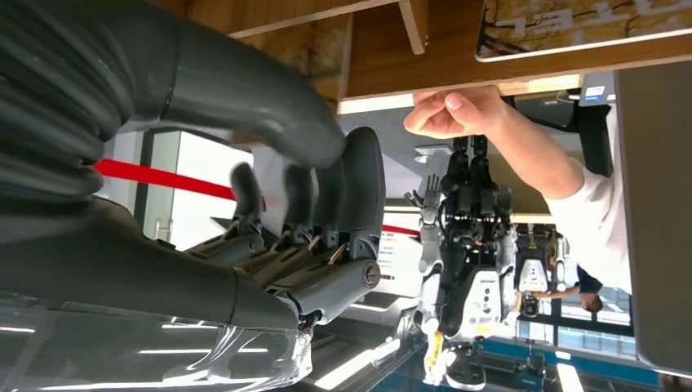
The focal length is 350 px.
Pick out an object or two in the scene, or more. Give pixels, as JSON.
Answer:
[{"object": "card", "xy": [571, 24]}]

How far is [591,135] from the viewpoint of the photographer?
3.191ft

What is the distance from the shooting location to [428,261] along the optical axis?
1.840 m

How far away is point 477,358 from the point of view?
6.468 feet
